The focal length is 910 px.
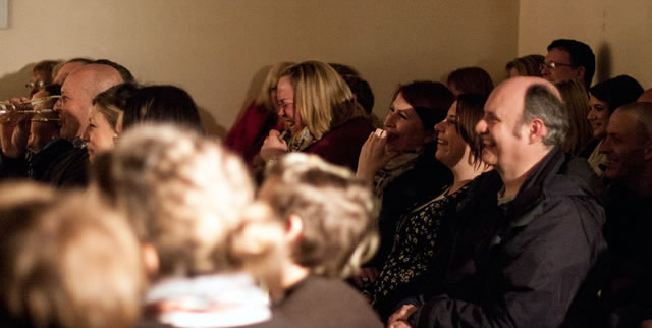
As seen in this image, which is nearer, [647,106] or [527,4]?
[647,106]

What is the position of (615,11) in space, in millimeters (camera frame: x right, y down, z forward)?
(1368, -719, 4293)

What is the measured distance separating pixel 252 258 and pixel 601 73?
3521mm

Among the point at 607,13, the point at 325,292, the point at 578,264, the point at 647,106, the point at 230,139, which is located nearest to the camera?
the point at 325,292

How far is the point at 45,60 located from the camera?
217 inches

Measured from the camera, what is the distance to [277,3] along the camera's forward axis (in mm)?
5656

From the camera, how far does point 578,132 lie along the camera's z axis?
12.3 feet

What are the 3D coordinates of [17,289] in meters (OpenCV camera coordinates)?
(-0.38, 0.15, 1.12)

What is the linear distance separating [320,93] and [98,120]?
142 centimetres

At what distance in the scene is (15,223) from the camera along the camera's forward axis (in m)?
1.14

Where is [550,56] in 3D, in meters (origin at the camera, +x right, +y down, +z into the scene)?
(1.10, -0.53, 4.47)

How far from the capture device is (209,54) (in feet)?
18.6

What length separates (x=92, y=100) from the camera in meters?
3.16

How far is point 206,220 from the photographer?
130 cm

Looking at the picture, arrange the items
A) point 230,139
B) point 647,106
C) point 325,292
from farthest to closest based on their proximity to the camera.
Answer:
point 230,139, point 647,106, point 325,292

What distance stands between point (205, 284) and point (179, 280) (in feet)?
0.13

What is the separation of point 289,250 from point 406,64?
4251 millimetres

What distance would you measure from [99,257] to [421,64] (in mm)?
4767

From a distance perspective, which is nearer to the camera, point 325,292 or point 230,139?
point 325,292

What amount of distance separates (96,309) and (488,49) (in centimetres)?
490

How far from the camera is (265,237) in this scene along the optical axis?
1.40 metres

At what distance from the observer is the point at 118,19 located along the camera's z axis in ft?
18.4

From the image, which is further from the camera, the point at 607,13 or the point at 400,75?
the point at 400,75
